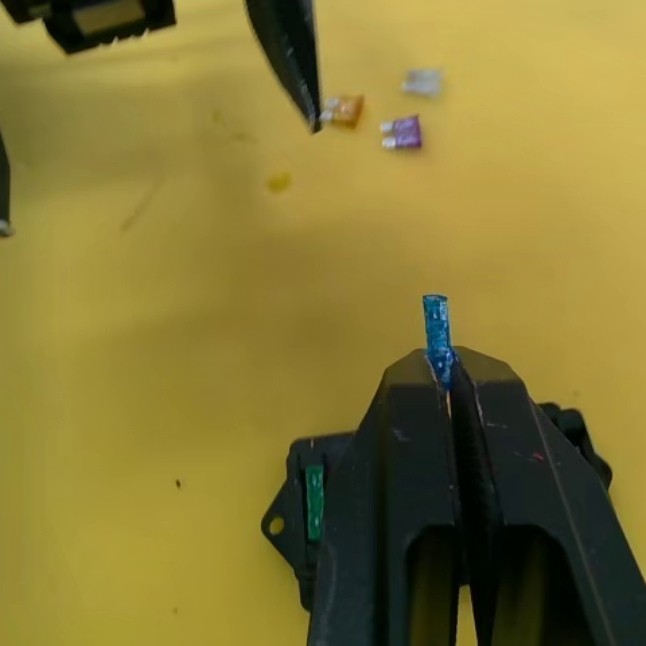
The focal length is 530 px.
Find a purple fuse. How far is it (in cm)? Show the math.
Pixel: (403, 131)
Edge pixels: (387, 134), (420, 131)
Size in the image = √((420 - 387)² + (134 - 131)²) = 33 px
Actual size ≈ 1.6 cm
Distance from the camera = focal length × actual size / size in the image = 530 × 1.6 / 33 = 25.7 cm
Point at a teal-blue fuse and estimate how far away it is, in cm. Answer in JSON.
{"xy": [439, 350], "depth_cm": 9.3}
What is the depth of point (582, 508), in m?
0.06
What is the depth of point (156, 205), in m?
0.23
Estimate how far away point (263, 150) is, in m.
0.24
